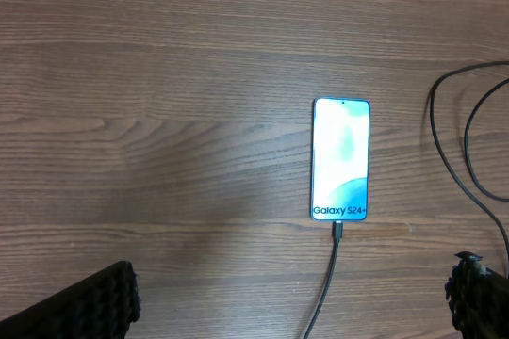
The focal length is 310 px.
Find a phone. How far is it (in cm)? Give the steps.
Position in the image: (340, 160)
Edge pixels: (338, 219), (342, 99)
Size in pixels = sqrt((342 - 338)^2 + (219 - 99)^2) = 120 px
True size: about 15.5 cm
Depth = focal length * true size / size in pixels = 310 * 15.5 / 120 = 40.0 cm
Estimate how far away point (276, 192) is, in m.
0.390
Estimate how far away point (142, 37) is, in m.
0.360
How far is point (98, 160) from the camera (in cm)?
35.4
